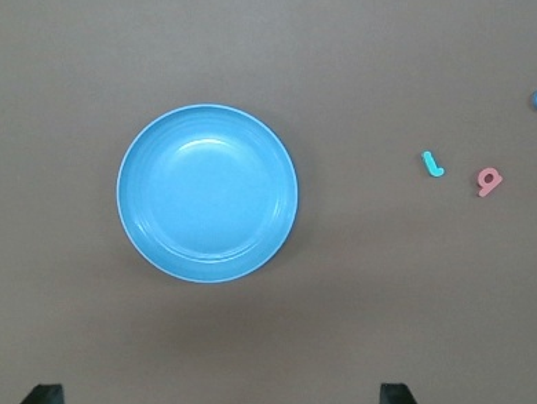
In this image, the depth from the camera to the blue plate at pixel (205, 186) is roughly 59.9 cm.
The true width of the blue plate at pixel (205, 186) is 19.6 cm.
